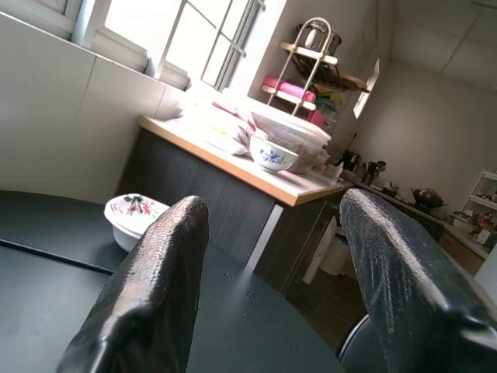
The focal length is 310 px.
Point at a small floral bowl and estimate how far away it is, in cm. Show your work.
Location: (268, 155)
Opposite edges: (249, 147), (291, 166)
Size in pixels = sqrt((291 - 249)^2 + (166 - 147)^2) = 46 px
Real size ≈ 10.6 cm
Distance = focal length * real size / size in pixels = 310 * 10.6 / 46 = 71.4 cm
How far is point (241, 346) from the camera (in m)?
0.39
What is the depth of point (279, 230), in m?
0.67
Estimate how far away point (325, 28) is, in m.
1.15
